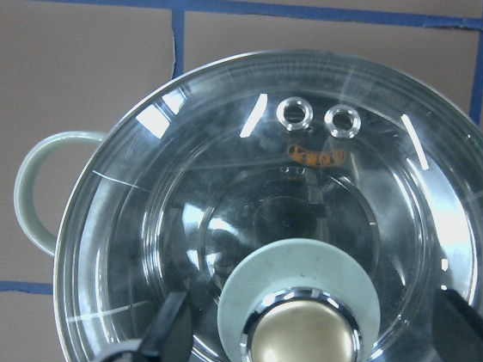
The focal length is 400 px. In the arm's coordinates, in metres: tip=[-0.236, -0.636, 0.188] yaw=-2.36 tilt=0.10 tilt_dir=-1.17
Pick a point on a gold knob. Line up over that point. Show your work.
Gold knob: at (301, 345)
Where the gripper would land: (310, 302)
Gap right in the image: about -0.006 m
Gap up in the image: about -0.009 m
Image right, in the arm's axes = (cos(yaw), sin(yaw)) = (cos(-2.36), sin(-2.36)) = (-0.710, -0.704)
Image up, in the arm's axes = (-sin(yaw), cos(yaw)) = (0.704, -0.710)
Move = gap right * image right + gap up * image up = -0.006 * (-0.710, -0.704) + (-0.009) * (0.704, -0.710) = (-0.002, 0.011) m
Goal = tip + move = (-0.236, -0.636) + (-0.002, 0.011) = (-0.238, -0.625) m
Distance to move = sqrt((-0.002)^2 + 0.011^2) = 0.011 m
Lined up before moving (within 0.02 m)? 0.011 < 0.02, so yes
